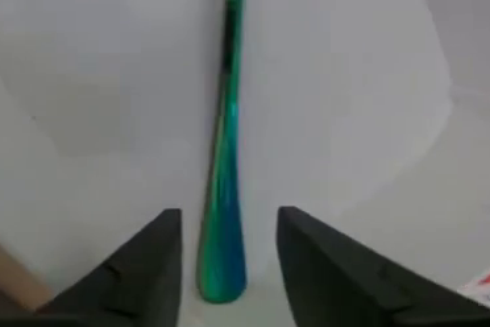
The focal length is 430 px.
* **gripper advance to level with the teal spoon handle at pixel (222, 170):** 3.5 cm
